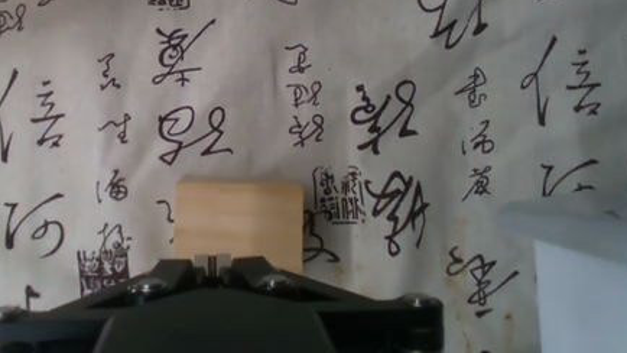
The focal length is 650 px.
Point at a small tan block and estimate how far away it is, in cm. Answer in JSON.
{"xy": [237, 217], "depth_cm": 30.3}
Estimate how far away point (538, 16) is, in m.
0.367
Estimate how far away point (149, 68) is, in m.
0.362
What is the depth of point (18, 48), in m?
0.363
